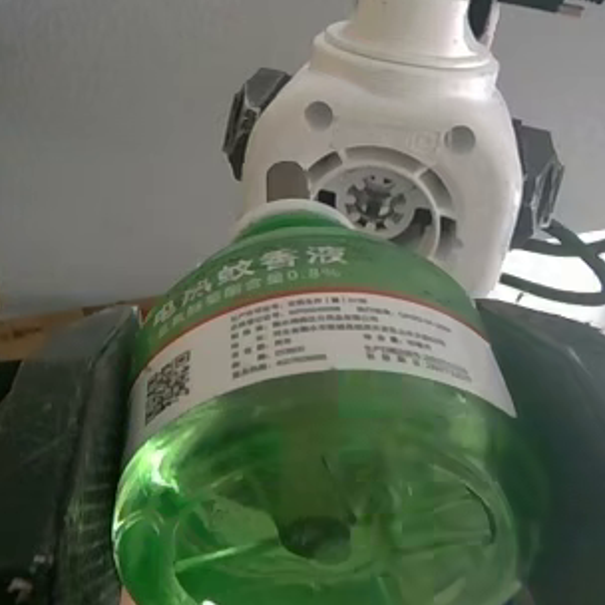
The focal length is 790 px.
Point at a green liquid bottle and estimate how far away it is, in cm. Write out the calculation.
Location: (329, 502)
Opposite edges: (130, 411), (539, 465)
Size in pixels = √((539 - 130)² + (465 - 411)²) = 413 px
True size ≈ 3.8 cm
Distance from the camera = focal length · true size / size in pixels = 790 · 3.8 / 413 = 7.3 cm
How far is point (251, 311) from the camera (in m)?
0.076
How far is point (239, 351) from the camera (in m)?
0.072
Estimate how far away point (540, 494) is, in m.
0.073
